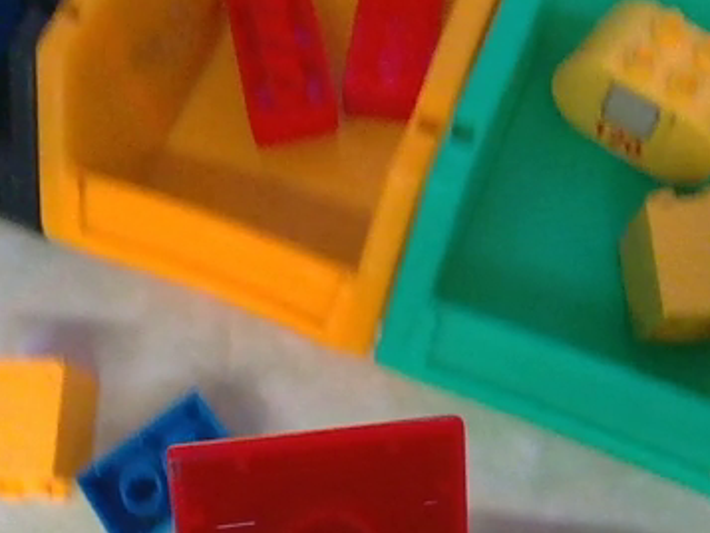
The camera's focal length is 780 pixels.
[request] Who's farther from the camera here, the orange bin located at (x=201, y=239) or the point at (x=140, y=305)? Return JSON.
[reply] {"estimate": "point at (x=140, y=305)"}
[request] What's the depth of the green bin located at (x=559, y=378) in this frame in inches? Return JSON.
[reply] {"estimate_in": 8.9}
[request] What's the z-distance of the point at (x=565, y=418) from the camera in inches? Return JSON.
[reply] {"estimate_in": 9.0}
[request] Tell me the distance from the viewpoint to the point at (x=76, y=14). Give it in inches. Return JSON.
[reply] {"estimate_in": 9.3}
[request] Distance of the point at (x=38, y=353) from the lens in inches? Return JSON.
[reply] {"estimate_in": 11.0}
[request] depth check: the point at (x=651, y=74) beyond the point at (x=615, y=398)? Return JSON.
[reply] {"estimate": true}
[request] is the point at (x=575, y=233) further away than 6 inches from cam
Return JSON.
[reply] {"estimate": true}
